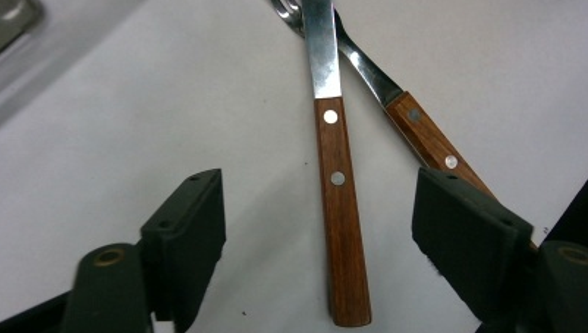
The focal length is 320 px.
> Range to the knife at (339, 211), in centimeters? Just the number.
14
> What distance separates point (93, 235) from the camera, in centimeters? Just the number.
14
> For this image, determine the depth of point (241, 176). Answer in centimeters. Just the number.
15
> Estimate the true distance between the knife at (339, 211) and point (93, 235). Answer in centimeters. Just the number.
11
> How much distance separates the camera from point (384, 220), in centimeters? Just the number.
15
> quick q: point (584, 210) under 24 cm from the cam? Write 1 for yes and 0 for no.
1
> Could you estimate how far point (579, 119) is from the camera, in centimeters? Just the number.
17
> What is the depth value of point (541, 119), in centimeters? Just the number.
16
